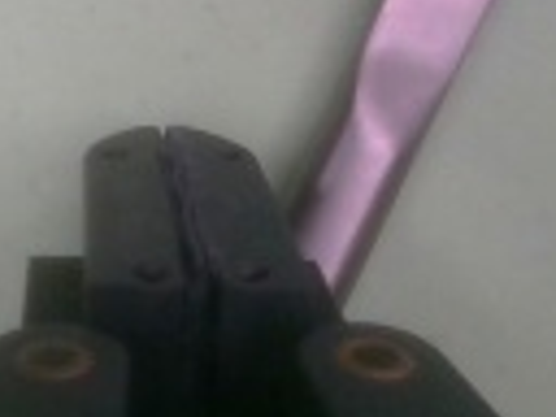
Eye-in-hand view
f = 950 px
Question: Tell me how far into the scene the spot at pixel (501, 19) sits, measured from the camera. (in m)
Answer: 0.12 meters or so.

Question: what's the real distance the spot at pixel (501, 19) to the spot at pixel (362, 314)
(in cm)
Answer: I get 4 centimeters.

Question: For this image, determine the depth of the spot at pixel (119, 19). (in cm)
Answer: I'd say 11 centimeters.

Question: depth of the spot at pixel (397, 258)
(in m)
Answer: 0.12 meters from the camera.

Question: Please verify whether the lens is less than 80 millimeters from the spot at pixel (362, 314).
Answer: no

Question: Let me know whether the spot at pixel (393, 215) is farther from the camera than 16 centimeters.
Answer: no

